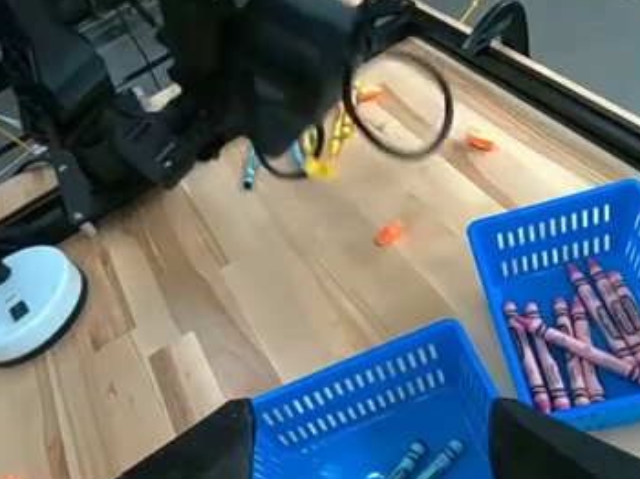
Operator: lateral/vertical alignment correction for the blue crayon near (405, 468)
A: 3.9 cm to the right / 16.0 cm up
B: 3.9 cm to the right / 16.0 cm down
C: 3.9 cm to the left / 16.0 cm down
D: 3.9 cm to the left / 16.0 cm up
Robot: B
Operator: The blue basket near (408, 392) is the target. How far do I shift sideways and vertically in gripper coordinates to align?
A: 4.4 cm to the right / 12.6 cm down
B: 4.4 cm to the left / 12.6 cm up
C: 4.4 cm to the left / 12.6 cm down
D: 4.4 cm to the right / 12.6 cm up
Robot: A
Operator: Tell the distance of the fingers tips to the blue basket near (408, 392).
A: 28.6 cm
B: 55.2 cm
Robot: A
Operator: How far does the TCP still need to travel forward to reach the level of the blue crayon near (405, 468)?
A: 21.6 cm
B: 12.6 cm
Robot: A
